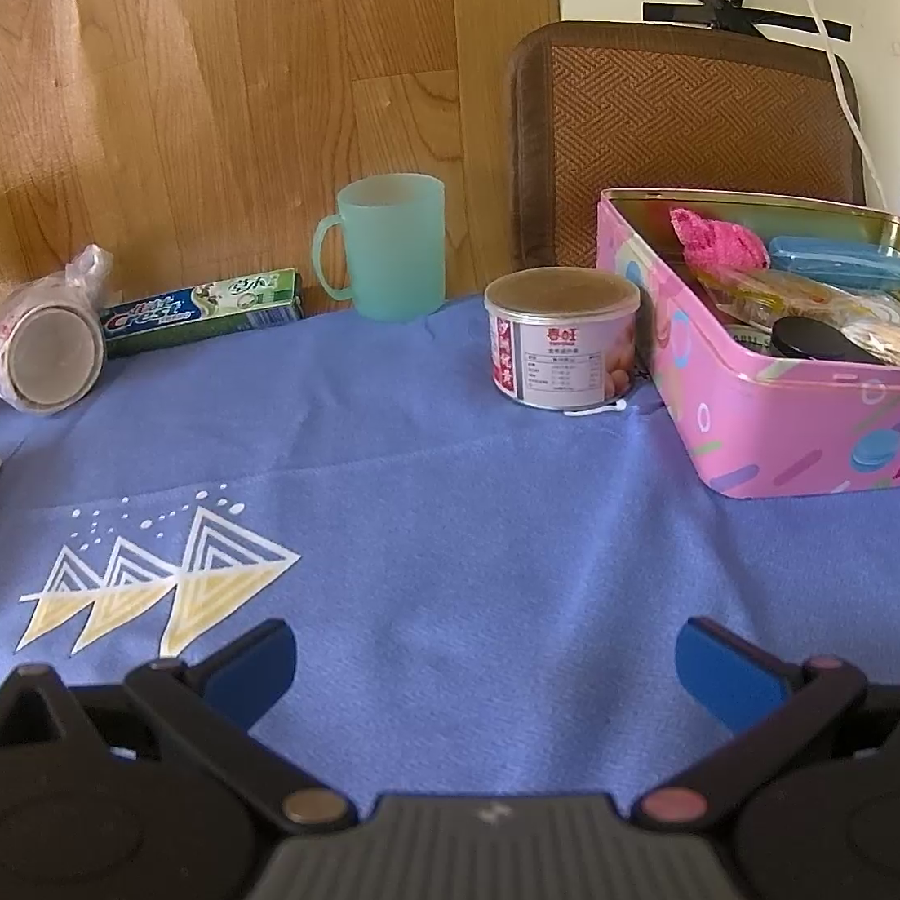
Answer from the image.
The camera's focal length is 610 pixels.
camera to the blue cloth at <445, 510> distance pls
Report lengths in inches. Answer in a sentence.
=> The blue cloth at <445, 510> lies at roughly 10.1 inches from the camera.
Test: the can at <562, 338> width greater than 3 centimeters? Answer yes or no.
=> Yes
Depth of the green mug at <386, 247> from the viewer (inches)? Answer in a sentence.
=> The camera is separated from the green mug at <386, 247> by 15.7 inches.
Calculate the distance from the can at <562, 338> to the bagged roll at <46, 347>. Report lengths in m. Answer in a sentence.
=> From the can at <562, 338> to the bagged roll at <46, 347> it is 0.363 meters.
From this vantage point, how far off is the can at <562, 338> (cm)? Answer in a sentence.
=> Looking through the camera, the can at <562, 338> is about 28.9 centimeters away.
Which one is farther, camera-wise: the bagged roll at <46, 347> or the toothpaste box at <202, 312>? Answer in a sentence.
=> Of the two, the bagged roll at <46, 347> and the toothpaste box at <202, 312>, the farther is the toothpaste box.
